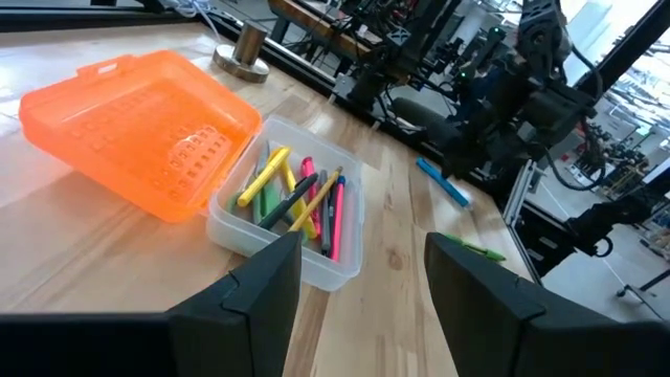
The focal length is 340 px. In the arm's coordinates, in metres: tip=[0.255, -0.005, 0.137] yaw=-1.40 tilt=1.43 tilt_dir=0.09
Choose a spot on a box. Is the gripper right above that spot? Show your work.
Box: pixel (233, 231)
Where the gripper would land: below the image
Offset right in the image ≈ -0.039 m
Offset up in the image ≈ 0.119 m
Image right, in the arm's axes = (cos(yaw), sin(yaw)) = (cos(-1.40), sin(-1.40)) = (0.170, -0.985)
Image up, in the arm's axes = (-sin(yaw), cos(yaw)) = (0.985, 0.170)
Move = offset right × image right + offset up × image up = -0.039 × (0.170, -0.985) + 0.119 × (0.985, 0.170) = (0.111, 0.059) m
New position = tip + move = (0.255, -0.005) + (0.111, 0.059) = (0.366, 0.054) m
Distance to move = √(0.111² + 0.059²) = 0.126 m
Lined up (within 0.02 m)? 0.126 ≥ 0.02, so no
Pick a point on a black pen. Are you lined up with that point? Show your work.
Black pen: pixel (273, 218)
Where the gripper would land: below the image
Offset right in the image ≈ -0.013 m
Offset up in the image ≈ 0.162 m
Image right, in the arm's axes = (cos(yaw), sin(yaw)) = (cos(-1.40), sin(-1.40)) = (0.170, -0.985)
Image up, in the arm's axes = (-sin(yaw), cos(yaw)) = (0.985, 0.170)
Move = offset right × image right + offset up × image up = -0.013 × (0.170, -0.985) + 0.162 × (0.985, 0.170) = (0.157, 0.040) m
New position = tip + move = (0.255, -0.005) + (0.157, 0.040) = (0.412, 0.035) m
Distance to move = √(0.157² + 0.040²) = 0.162 m
Lined up (within 0.02 m)? 0.162 ≥ 0.02, so no
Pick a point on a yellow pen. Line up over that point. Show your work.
Yellow pen: pixel (280, 155)
Where the gripper would land: below the image
Offset right in the image ≈ -0.027 m
Offset up in the image ≈ 0.272 m
Image right, in the arm's axes = (cos(yaw), sin(yaw)) = (cos(-1.40), sin(-1.40)) = (0.170, -0.985)
Image up, in the arm's axes = (-sin(yaw), cos(yaw)) = (0.985, 0.170)
Move = offset right × image right + offset up × image up = -0.027 × (0.170, -0.985) + 0.272 × (0.985, 0.170) = (0.263, 0.073) m
New position = tip + move = (0.255, -0.005) + (0.263, 0.073) = (0.518, 0.068) m
Distance to move = √(0.263² + 0.073²) = 0.273 m
Lined up before moving (within 0.02 m)? 0.273 ≥ 0.02, so no
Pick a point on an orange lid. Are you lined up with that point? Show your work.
Orange lid: pixel (142, 122)
Where the gripper would land: below the image
Offset right in the image ≈ -0.163 m
Offset up in the image ≈ 0.237 m
Image right, in the arm's axes = (cos(yaw), sin(yaw)) = (cos(-1.40), sin(-1.40)) = (0.170, -0.985)
Image up, in the arm's axes = (-sin(yaw), cos(yaw)) = (0.985, 0.170)
Move = offset right × image right + offset up × image up = -0.163 × (0.170, -0.985) + 0.237 × (0.985, 0.170) = (0.206, 0.201) m
New position = tip + move = (0.255, -0.005) + (0.206, 0.201) = (0.461, 0.196) m
Distance to move = √(0.206² + 0.201²) = 0.288 m
Lined up (within 0.02 m)? 0.288 ≥ 0.02, so no
